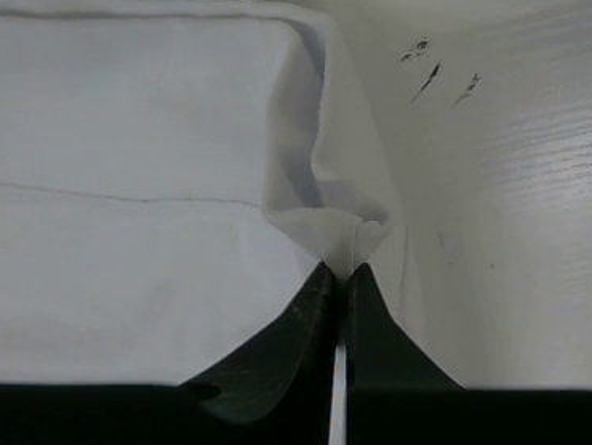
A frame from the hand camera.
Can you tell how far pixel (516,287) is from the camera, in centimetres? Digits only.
24.7
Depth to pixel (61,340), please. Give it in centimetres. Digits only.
28.2
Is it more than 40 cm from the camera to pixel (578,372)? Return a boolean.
False
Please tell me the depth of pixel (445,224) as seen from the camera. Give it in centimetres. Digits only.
23.6
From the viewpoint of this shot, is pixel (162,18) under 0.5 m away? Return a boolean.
True
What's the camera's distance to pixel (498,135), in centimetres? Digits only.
21.5
